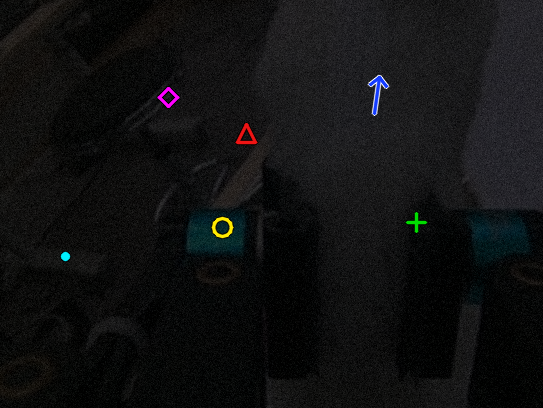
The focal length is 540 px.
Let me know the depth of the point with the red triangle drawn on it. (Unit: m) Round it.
The camera is 1.8 metres from the point with the red triangle drawn on it.
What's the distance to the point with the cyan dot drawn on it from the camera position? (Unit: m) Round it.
Around 1.7 metres.
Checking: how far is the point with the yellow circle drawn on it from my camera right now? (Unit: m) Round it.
About 0.1 metres.
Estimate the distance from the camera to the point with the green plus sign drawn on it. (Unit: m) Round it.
0.1 metres, roughly.
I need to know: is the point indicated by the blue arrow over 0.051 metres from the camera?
Yes.
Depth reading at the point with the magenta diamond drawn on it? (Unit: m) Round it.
I'd say 1.1 metres.
